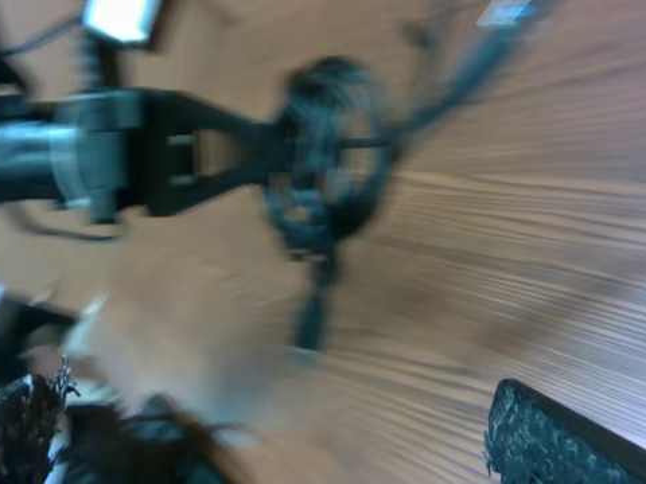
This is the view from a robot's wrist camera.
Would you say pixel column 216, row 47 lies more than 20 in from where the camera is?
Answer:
yes
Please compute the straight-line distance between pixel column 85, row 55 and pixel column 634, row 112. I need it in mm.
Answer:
My estimate is 370 mm.
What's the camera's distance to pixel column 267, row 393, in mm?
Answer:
I'd say 475 mm.
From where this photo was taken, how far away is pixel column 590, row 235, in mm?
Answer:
It's 327 mm away.
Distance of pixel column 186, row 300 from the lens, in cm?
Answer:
Around 66.9 cm.
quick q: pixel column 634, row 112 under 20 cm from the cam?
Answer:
no
